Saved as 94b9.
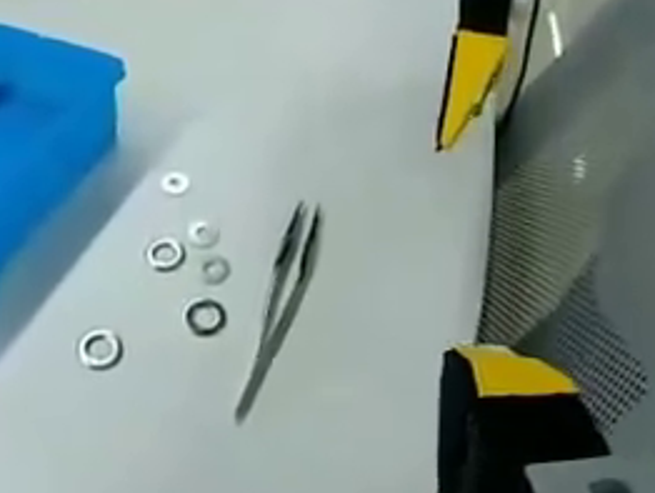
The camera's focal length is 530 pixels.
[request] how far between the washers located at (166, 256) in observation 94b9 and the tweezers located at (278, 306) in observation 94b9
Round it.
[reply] 0.06m.
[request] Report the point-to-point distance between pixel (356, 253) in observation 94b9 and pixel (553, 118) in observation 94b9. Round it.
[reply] 0.19m.
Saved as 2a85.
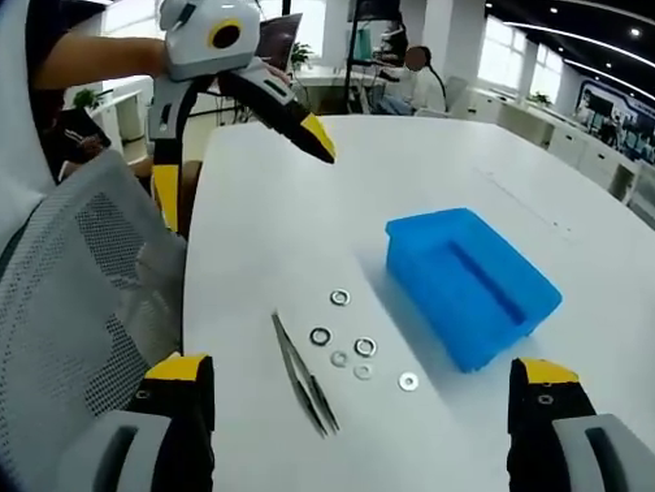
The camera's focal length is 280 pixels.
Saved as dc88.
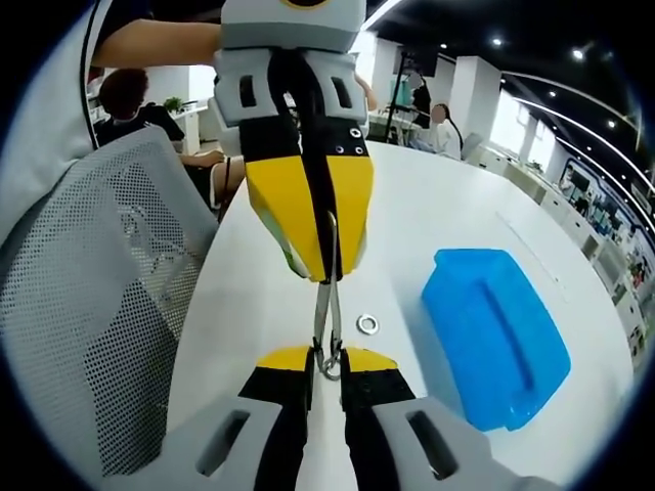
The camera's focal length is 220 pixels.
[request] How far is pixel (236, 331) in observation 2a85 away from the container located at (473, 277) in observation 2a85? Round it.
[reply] 0.26m.
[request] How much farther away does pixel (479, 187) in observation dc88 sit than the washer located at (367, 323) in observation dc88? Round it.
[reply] 0.37m.
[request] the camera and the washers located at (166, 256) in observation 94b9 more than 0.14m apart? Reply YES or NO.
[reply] YES.
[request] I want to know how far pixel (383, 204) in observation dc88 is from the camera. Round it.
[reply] 0.34m.
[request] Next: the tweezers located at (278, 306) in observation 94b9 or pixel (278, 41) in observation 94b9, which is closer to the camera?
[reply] The tweezers located at (278, 306) in observation 94b9.
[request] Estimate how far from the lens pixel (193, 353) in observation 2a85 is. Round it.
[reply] 0.21m.
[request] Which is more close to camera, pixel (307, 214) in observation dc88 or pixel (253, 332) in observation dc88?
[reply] Pixel (307, 214) in observation dc88.
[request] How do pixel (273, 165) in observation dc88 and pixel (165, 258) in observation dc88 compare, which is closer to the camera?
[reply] Pixel (273, 165) in observation dc88.
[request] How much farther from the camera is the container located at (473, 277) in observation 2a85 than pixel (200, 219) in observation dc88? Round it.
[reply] 0.05m.
